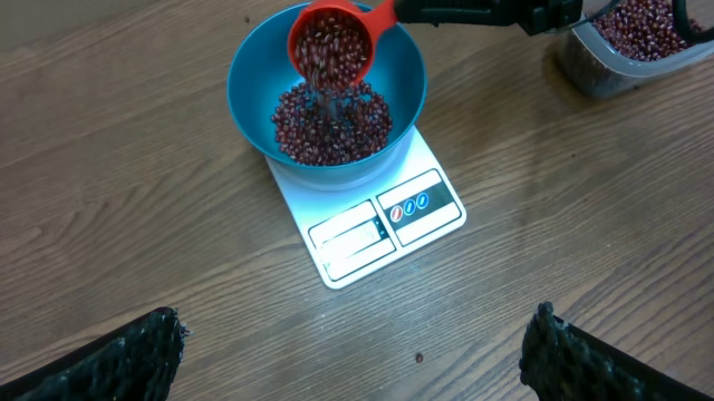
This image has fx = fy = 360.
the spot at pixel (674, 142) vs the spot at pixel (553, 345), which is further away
the spot at pixel (674, 142)

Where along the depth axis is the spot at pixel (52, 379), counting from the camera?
59 mm

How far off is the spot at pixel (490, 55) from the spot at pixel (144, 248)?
441 mm

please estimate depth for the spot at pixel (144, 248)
362 mm

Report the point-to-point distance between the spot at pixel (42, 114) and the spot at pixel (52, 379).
499 mm

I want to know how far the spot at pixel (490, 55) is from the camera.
433 mm

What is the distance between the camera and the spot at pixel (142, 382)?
82 mm

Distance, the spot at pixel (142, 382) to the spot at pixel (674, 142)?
510 mm

